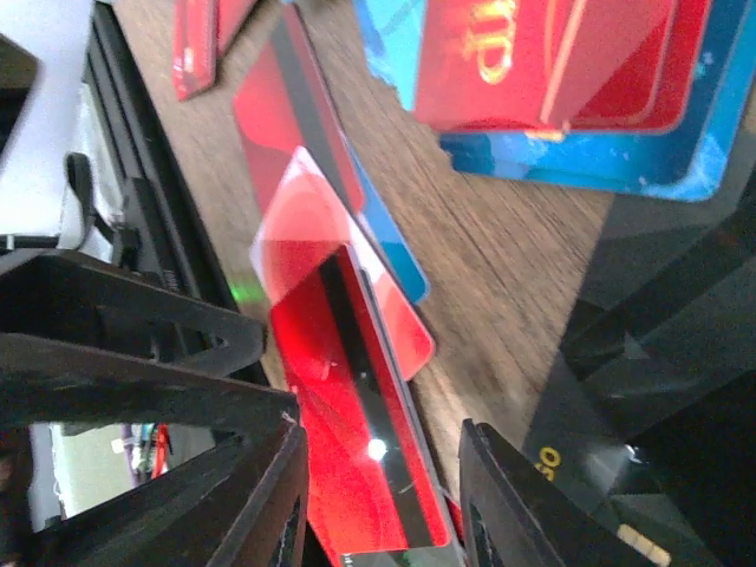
In standard image coordinates, where y grows downward, which of the red VIP card at (x=195, y=32) or the blue card at (x=680, y=164) has the smaller y value?
Answer:
the red VIP card
If a printer prints this photo starting from its top edge, which of the blue card at (x=680, y=164) or the red VIP card at (x=195, y=32) gets printed first?
Answer:
the red VIP card
If you packed items into a bag while scanning the picture left to right, would the red VIP card at (x=195, y=32) go in after the blue card at (x=680, y=164)?
Answer:
no
Would the claim 'the blue card at (x=680, y=164) sits to the left of the red VIP card at (x=195, y=32) from the camera's view' be accurate?
Answer:
no
